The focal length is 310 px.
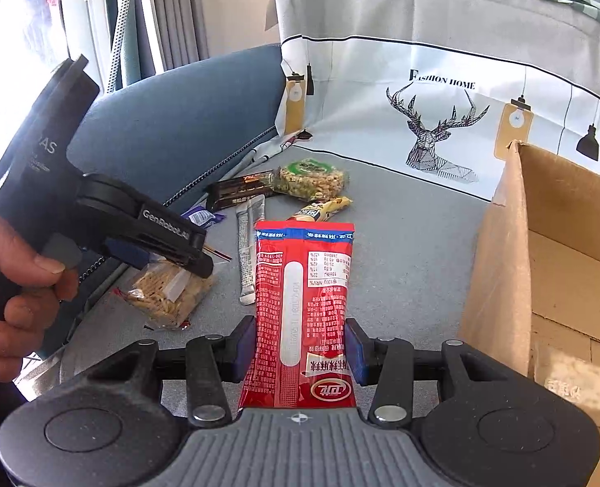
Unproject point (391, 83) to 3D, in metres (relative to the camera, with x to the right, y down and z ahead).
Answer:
(0.170, -0.298, 0.498)

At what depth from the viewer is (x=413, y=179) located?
1.421 feet

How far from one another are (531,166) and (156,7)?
0.969 metres

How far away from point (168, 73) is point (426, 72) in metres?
0.437

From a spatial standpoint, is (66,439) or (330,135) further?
(330,135)

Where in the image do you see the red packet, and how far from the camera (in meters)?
(304, 304), 0.147 meters

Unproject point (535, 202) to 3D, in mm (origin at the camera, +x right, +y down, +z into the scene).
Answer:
(272, -50, 277)

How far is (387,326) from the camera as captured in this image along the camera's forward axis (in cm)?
25.5

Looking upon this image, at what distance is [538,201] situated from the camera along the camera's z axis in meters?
0.273

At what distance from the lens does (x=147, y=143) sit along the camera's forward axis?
30.0 centimetres

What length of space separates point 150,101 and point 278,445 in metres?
0.383

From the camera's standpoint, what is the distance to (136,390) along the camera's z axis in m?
0.059

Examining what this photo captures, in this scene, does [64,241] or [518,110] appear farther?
[518,110]

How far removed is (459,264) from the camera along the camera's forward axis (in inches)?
12.00

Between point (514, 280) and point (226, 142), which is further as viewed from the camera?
point (226, 142)

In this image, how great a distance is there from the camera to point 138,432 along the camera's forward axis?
0.045 metres

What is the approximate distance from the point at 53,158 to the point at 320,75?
557mm

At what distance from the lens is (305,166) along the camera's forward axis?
15.59 inches
